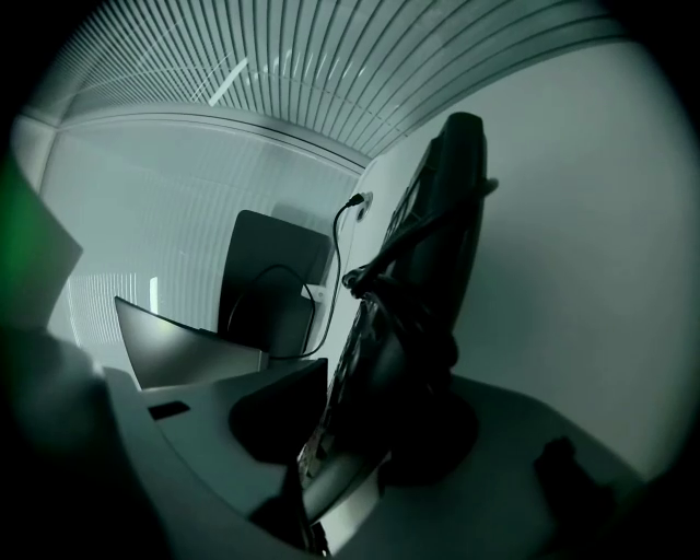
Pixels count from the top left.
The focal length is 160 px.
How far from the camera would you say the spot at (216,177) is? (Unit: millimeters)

I'd say 327 millimeters.

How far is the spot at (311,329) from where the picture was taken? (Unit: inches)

I'd say 17.8 inches.

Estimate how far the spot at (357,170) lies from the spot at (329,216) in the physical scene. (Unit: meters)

0.155 meters

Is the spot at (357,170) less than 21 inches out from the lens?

Yes.

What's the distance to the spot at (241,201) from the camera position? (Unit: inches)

It's about 14.5 inches away.

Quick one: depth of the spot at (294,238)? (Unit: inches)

14.8 inches from the camera.

